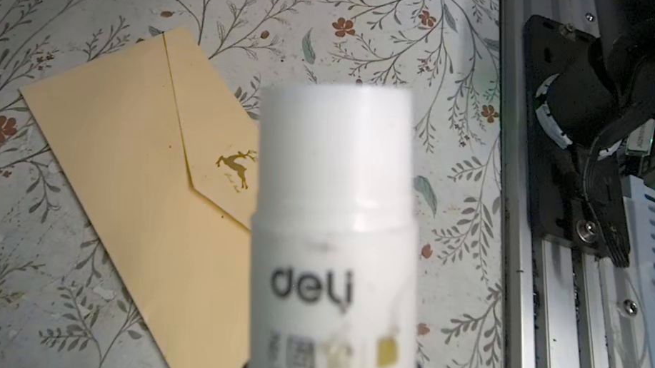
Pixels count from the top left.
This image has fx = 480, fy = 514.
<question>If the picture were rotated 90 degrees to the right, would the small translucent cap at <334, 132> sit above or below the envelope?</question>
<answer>below</answer>
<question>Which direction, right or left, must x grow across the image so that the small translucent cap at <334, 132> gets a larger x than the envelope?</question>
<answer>right</answer>
